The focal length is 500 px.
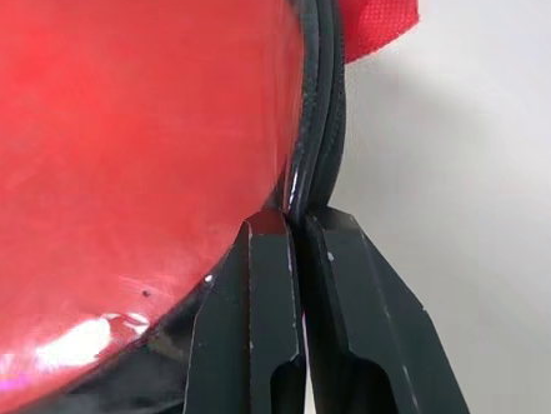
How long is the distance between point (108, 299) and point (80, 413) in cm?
2.5

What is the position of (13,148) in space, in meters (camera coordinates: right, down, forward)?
(-0.077, -0.017, 0.138)

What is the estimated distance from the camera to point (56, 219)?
128 millimetres

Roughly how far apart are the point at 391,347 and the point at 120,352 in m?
0.066

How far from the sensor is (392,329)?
0.068 meters

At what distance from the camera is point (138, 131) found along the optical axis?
13.1 cm

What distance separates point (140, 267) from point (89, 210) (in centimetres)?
2.3

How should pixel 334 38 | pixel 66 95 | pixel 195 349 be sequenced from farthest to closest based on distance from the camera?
pixel 66 95, pixel 334 38, pixel 195 349

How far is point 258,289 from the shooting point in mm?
72

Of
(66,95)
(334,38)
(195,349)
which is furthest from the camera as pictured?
(66,95)

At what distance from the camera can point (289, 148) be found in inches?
4.09

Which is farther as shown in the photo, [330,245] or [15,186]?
[15,186]

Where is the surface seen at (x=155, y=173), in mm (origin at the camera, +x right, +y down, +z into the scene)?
(-31, -9, 126)

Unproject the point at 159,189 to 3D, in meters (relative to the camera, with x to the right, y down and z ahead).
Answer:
(-0.030, -0.005, 0.124)

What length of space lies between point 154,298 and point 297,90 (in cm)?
5.8

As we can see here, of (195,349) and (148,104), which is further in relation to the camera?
(148,104)

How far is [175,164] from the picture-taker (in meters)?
0.125

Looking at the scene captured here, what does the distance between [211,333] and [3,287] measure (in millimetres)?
83

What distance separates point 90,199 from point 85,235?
0.033 feet

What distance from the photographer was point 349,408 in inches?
2.70

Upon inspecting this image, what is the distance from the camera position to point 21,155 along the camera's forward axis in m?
0.137

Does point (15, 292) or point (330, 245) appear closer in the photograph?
point (330, 245)

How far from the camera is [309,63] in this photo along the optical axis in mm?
105
